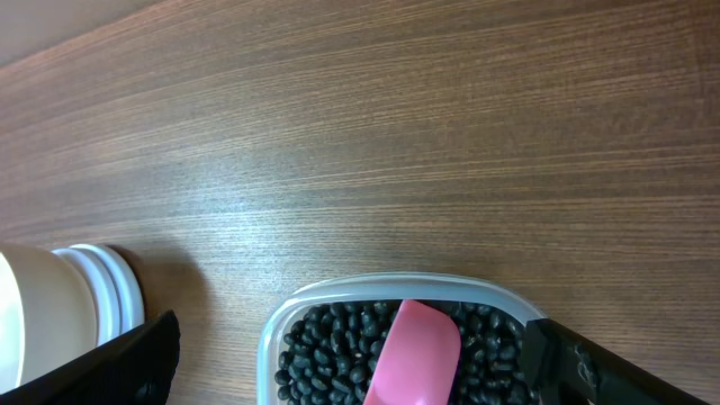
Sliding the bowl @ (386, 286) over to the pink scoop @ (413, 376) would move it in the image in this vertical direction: down.
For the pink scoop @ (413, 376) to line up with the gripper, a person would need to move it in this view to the left.
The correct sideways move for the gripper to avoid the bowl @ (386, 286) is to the left.
